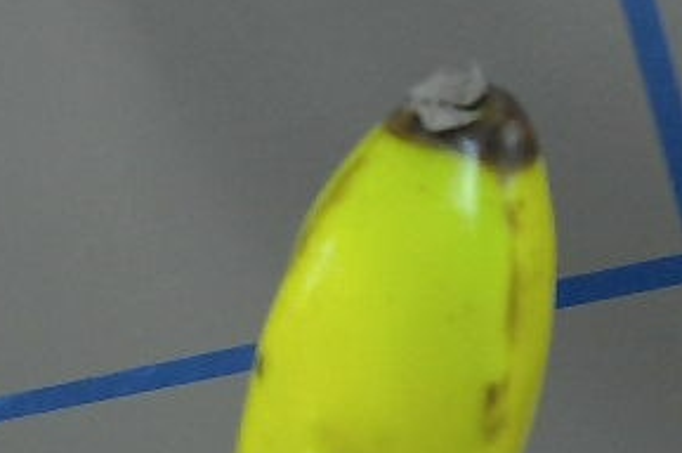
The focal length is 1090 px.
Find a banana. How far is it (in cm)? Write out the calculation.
Position in the image: (407, 336)
Edges: (251, 383), (524, 441)
Apparent span = √((524 - 251)² + (441 - 383)²) = 279 px
True span ≈ 3.5 cm
Depth = focal length · true span / apparent span = 1090 · 3.5 / 279 = 13.7 cm
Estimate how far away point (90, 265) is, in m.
0.413
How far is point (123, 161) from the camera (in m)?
0.402
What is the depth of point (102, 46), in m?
0.397
